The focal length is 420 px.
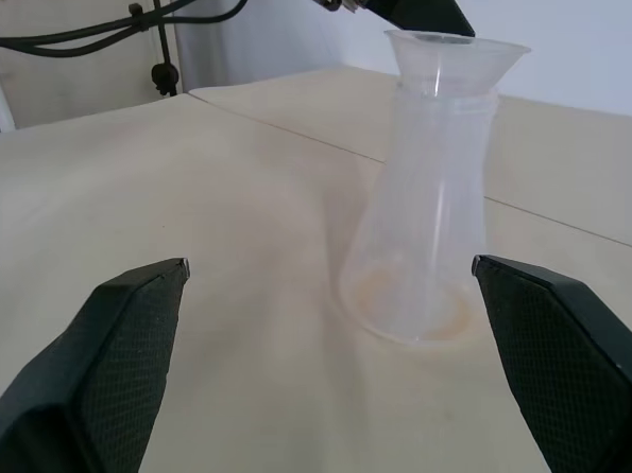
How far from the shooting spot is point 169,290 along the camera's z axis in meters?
0.088

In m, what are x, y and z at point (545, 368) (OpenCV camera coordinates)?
(0.040, 0.023, 0.073)

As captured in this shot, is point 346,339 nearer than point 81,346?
No

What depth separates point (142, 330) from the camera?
0.241 feet

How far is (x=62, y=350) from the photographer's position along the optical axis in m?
0.061

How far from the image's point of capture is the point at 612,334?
63 mm

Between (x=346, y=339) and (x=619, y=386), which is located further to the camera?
(x=346, y=339)

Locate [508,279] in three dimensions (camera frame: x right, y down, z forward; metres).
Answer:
(0.040, 0.009, 0.087)

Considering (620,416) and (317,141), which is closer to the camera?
(620,416)

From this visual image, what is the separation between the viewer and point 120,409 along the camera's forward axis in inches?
2.54

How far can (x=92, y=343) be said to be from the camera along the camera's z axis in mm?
61

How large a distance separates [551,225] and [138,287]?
1.129 ft

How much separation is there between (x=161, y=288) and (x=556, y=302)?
2.86 inches

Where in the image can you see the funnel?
[455,54]

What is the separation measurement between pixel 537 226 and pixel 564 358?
11.88 inches

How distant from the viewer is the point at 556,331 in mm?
70

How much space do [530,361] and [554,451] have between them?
0.050 ft

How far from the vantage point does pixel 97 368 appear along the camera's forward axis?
0.059 m
